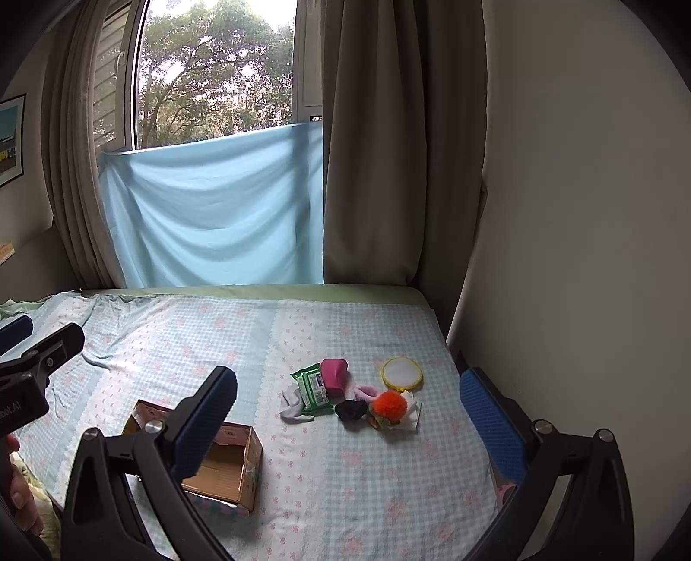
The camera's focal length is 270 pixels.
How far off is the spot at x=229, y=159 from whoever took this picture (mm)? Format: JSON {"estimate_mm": 946}
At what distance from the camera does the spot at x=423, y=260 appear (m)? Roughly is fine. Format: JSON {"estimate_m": 1.00}
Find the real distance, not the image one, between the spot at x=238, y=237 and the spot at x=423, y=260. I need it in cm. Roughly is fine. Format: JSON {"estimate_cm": 83}
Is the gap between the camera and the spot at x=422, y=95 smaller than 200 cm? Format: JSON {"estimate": true}
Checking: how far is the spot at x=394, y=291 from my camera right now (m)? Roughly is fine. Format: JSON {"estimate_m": 1.02}
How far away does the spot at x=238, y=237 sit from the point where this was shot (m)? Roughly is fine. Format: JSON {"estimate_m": 1.15}
